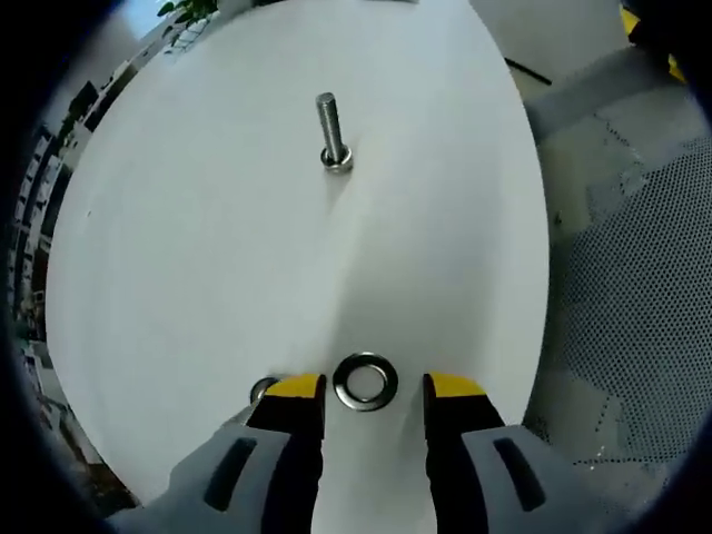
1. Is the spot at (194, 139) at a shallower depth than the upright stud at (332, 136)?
No
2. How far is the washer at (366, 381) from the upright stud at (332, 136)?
Around 0.143 m.
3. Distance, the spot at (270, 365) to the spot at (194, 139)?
That's roughly 0.230 m.
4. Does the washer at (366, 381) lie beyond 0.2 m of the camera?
No
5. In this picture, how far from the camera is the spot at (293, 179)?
0.151 m or so.
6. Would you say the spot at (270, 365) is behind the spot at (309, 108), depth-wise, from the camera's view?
No
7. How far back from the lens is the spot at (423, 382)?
Approximately 0.126 m.
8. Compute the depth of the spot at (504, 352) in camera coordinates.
The depth is 0.132 m.
